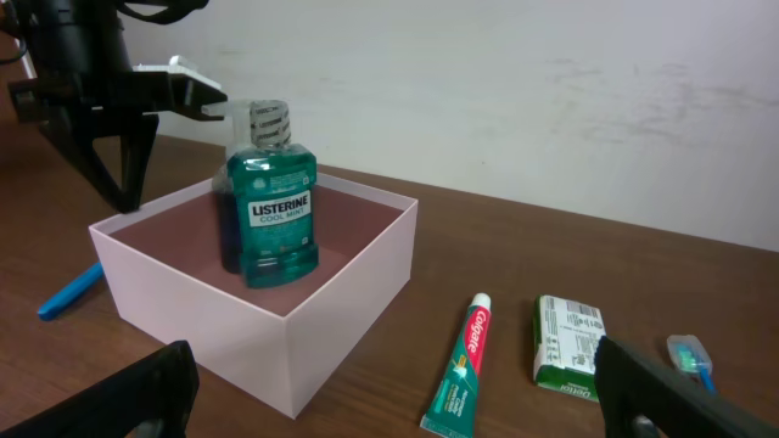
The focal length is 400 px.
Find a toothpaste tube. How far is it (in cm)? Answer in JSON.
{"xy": [447, 420], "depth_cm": 26.3}
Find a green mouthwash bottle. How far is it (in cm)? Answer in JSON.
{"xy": [272, 168], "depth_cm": 33.4}
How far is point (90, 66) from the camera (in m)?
0.26
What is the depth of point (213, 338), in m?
0.27
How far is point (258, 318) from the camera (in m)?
0.23
